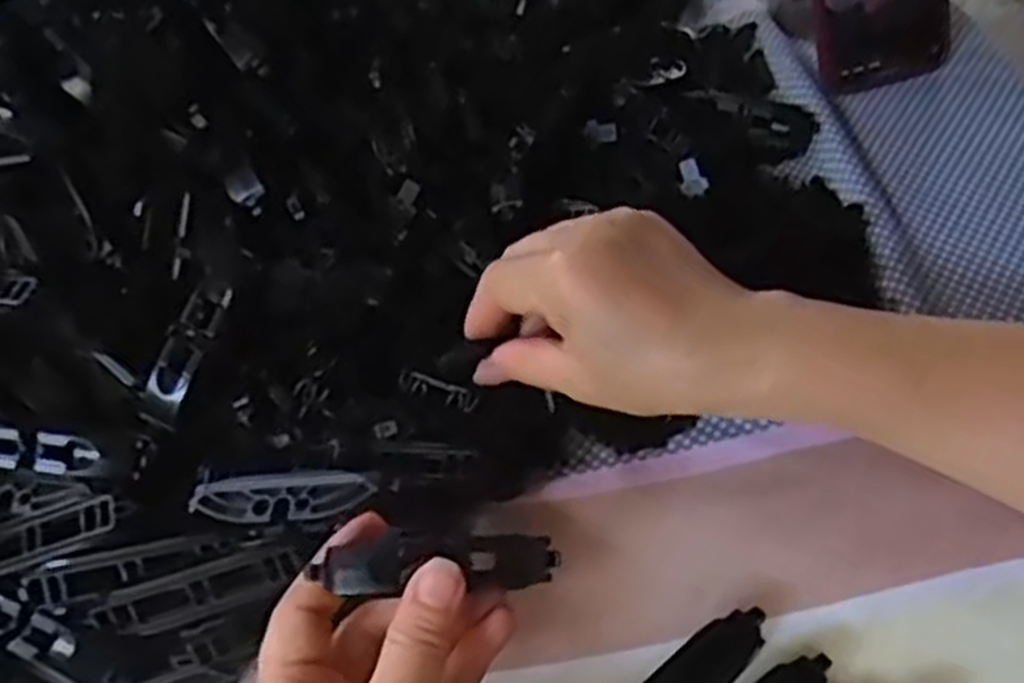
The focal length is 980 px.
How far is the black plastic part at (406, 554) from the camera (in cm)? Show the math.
Opposite edges: (307, 569), (557, 556)
Actual span ≈ 8.4 cm
Apparent span = √((557 − 307)² + (569 − 556)²) = 250 px
Distance from the camera = focal length × actual span / apparent span = 980 × 8.4 / 250 = 32.9 cm
